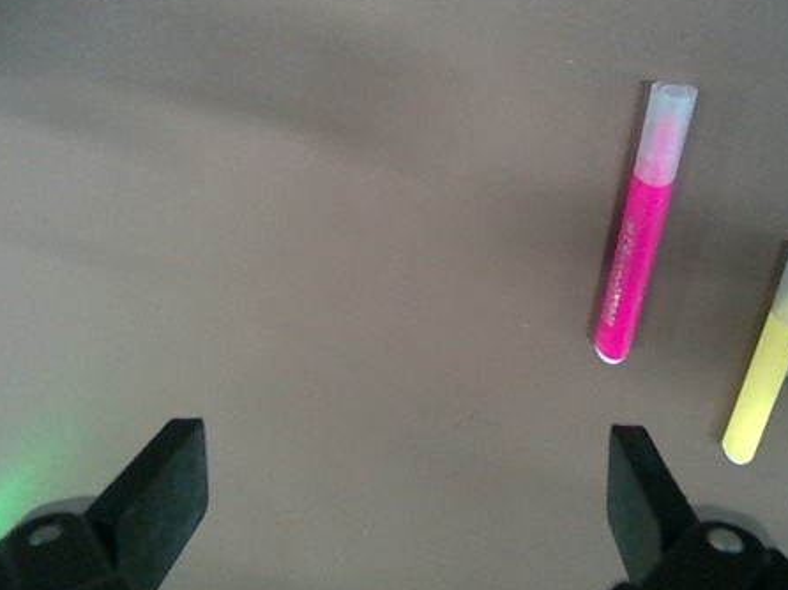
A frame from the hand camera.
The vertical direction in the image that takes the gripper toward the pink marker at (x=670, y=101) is up.
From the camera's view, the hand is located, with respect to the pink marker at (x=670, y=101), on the left.
